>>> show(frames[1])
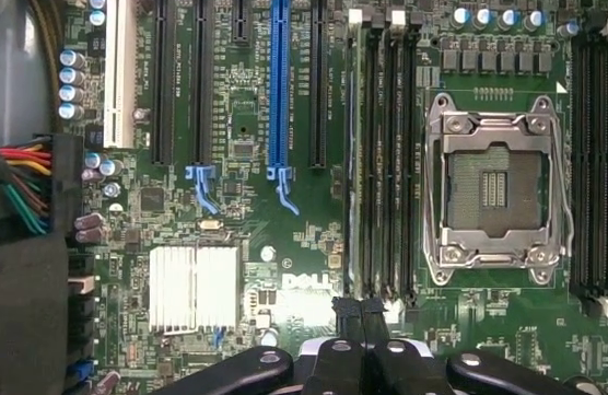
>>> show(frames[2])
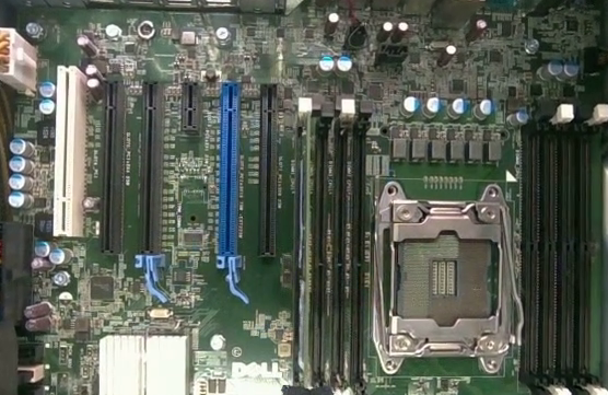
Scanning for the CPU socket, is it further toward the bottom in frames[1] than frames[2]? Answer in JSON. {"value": "no"}
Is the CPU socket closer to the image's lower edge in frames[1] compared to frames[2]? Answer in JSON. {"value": "no"}
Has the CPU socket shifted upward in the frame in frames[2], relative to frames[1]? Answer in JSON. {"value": "no"}
